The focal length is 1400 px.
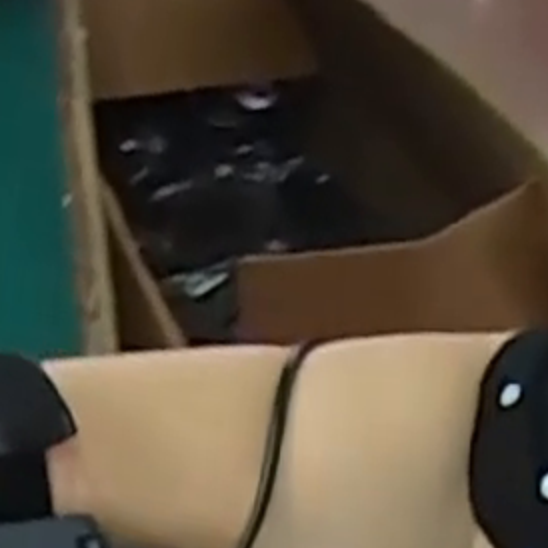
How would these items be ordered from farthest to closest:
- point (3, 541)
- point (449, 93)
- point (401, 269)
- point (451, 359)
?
point (449, 93), point (401, 269), point (451, 359), point (3, 541)

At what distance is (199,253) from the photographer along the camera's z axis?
1.276 metres

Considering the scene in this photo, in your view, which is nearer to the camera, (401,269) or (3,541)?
(3,541)

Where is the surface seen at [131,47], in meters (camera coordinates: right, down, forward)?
(-0.155, -0.248, 1.509)

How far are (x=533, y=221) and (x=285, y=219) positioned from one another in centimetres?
46.5

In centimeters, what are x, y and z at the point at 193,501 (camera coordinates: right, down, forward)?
(-2.1, 5.7, 35.4)

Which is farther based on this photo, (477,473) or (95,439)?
(477,473)

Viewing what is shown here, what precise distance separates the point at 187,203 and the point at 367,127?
0.771 ft

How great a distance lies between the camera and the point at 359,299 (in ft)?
3.395

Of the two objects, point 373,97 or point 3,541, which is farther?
point 373,97

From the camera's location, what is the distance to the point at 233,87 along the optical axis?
4.951 feet

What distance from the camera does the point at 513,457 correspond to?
369mm

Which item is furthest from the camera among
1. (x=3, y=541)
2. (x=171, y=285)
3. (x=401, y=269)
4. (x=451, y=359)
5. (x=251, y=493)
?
(x=171, y=285)

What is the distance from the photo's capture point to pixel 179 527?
0.351 meters

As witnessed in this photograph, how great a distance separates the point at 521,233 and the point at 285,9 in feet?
1.720

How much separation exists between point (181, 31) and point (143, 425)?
1.180 metres

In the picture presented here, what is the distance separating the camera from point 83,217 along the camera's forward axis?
1.662ft

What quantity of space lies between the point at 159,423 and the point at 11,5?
28.8 centimetres

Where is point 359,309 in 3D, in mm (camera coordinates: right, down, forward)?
(62, 26, 1046)

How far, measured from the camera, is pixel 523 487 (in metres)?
0.364

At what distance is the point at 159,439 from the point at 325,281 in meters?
0.663

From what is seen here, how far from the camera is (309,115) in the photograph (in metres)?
1.513

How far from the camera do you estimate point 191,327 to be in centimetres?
129.2
